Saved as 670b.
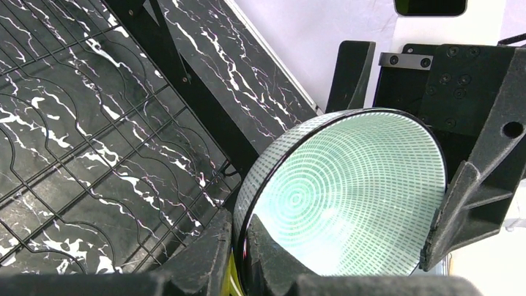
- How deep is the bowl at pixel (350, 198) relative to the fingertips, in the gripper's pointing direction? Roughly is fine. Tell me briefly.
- Roughly 20 millimetres.
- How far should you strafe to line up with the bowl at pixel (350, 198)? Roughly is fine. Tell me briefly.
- 60 millimetres to the right, approximately.
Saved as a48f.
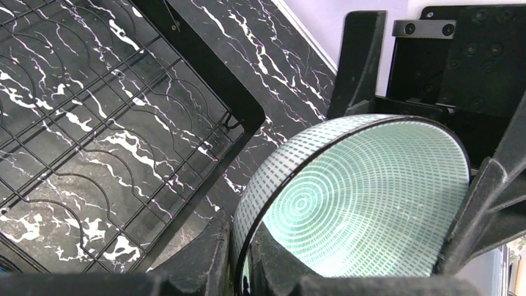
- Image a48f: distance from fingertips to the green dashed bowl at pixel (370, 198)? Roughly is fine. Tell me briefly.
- Around 62 millimetres, I'd say.
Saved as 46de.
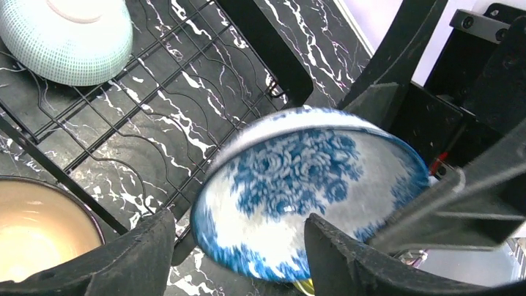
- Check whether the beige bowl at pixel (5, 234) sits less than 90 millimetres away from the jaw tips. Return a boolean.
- False
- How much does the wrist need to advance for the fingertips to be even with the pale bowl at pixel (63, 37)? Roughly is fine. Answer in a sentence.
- I'd say 164 millimetres.
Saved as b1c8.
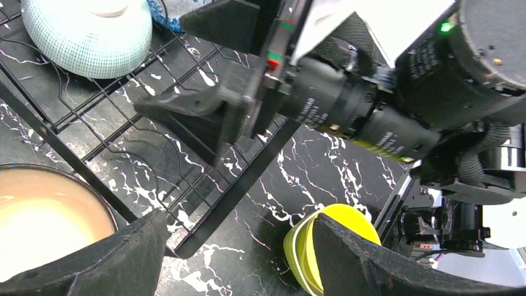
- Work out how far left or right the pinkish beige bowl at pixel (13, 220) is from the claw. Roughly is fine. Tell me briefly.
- 167 millimetres to the left or so.
